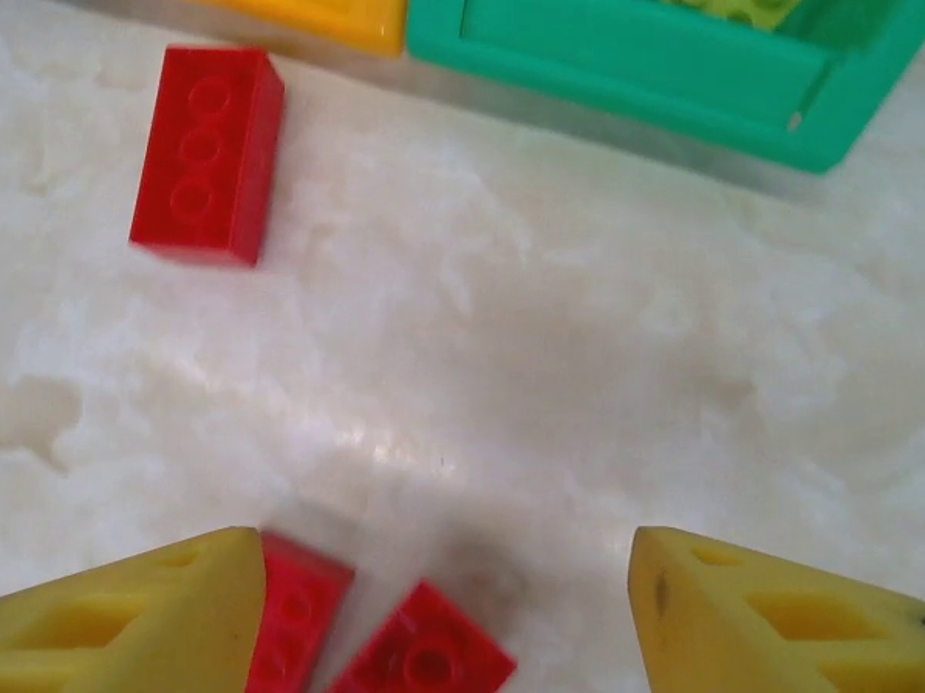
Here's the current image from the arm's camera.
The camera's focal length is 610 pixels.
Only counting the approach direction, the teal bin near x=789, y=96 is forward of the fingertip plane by 9.1 cm.
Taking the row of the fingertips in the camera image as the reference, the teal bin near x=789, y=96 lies above it.
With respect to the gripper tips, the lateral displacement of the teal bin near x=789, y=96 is 8.6 cm to the right.
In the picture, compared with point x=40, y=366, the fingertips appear lower.
